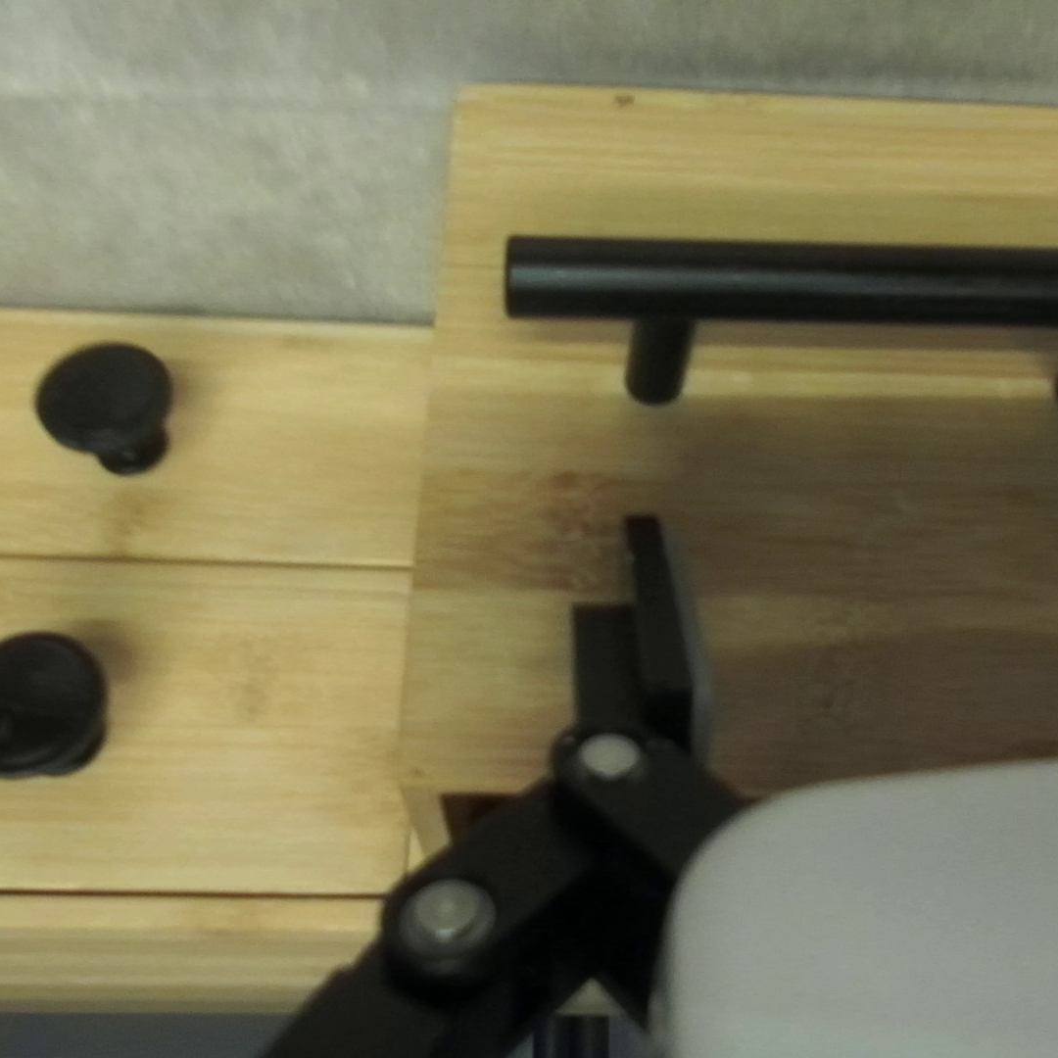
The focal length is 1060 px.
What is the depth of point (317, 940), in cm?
22.6
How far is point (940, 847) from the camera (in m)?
0.077
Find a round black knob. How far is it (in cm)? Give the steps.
Location: (23, 710)
Opposite edges: (24, 634), (24, 776)
Apparent span = 776 - 634 = 142 px
Physical span ~ 2.9 cm
Distance from the camera = focal length * physical span / apparent span = 1060 * 2.9 / 142 = 21.6 cm
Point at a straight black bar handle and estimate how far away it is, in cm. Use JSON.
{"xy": [663, 284], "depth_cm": 15.2}
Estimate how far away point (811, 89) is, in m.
0.234
